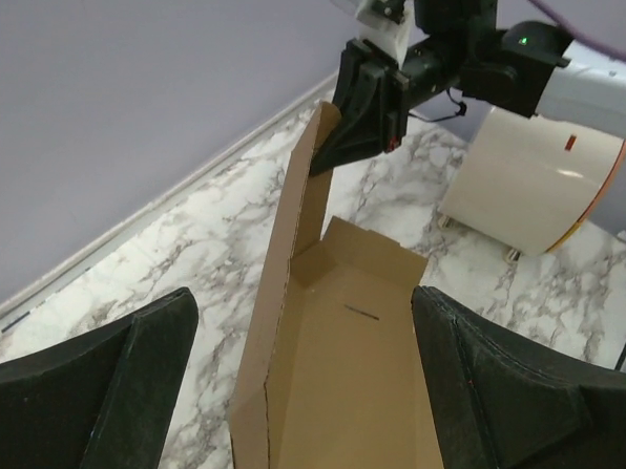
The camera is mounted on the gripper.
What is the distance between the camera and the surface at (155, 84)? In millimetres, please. 578
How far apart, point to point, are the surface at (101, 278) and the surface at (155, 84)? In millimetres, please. 297
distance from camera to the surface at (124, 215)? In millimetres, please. 685
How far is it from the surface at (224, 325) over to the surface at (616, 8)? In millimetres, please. 722
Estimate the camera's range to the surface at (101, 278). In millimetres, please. 625
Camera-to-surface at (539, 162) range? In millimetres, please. 520
